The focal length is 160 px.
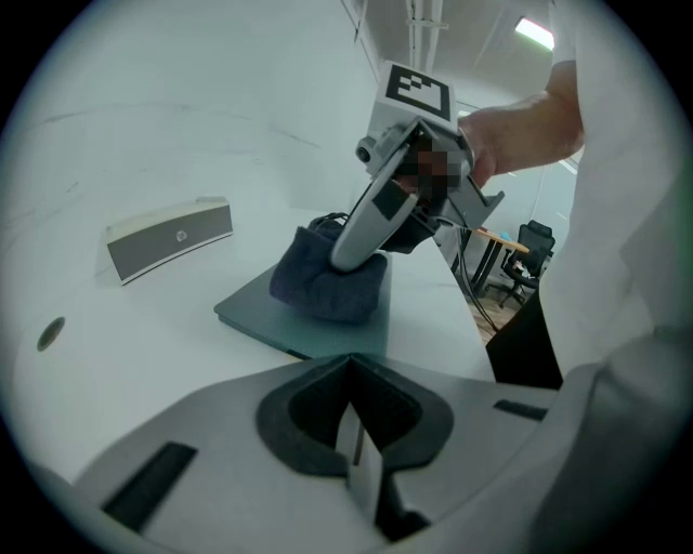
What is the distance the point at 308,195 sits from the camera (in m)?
0.741

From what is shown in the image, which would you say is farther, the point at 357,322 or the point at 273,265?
the point at 273,265

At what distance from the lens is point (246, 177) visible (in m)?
0.404

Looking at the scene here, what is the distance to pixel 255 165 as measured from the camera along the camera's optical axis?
16.24 inches

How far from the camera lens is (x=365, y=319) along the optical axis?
12.3cm

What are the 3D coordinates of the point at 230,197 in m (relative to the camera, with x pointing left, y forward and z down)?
(0.332, 0.380, -0.221)

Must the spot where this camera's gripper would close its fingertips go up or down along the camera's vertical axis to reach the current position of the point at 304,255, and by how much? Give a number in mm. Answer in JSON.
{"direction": "up", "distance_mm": 67}

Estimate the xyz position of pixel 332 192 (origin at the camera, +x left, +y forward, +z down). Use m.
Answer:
(0.089, 0.969, -0.530)

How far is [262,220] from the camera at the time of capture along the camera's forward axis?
0.421m

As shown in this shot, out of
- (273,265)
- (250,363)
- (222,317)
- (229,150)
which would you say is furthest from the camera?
(229,150)

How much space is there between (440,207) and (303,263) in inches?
5.08

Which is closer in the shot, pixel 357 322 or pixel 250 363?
pixel 250 363

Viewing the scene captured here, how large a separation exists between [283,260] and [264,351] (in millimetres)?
70

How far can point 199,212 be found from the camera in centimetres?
22.6

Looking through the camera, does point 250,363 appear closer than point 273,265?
Yes

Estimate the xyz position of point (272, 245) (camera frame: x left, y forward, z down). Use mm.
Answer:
(136, 280, -55)

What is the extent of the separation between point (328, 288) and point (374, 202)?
2.63 inches

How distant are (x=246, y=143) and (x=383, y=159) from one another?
48.5cm

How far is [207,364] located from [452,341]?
203 millimetres

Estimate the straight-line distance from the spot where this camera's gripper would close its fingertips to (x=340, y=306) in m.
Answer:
0.034

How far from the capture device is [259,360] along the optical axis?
0.332ft

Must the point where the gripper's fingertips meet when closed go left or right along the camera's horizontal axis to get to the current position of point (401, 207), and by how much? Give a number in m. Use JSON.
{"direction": "right", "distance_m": 0.029}

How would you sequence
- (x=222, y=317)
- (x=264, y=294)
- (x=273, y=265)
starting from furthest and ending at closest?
(x=273, y=265) > (x=264, y=294) > (x=222, y=317)

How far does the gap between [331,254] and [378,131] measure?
0.401ft

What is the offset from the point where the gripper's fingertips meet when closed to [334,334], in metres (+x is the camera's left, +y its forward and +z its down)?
(0.018, 0.011, -0.007)

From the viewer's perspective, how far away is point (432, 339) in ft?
0.429

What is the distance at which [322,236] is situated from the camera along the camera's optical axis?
0.120 metres
